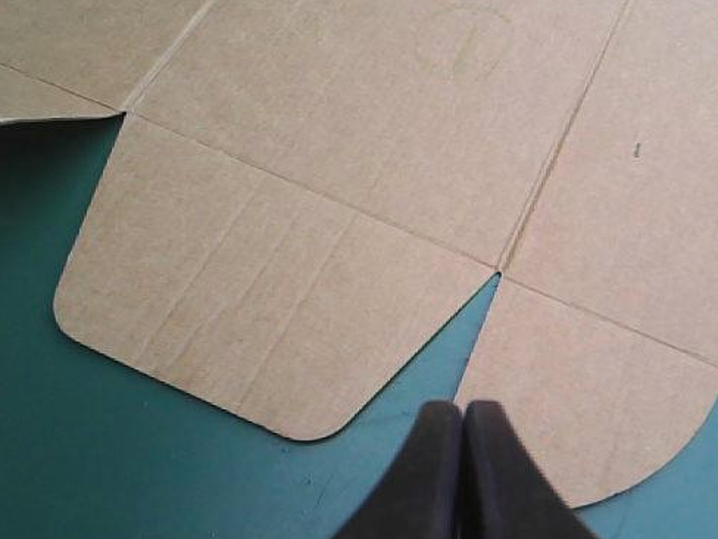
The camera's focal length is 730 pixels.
- the box near (427, 120) in-plane TCP correction (mm): left: 13 and up: 21
- forward TCP travel left to the box near (427, 120) (mm): 203
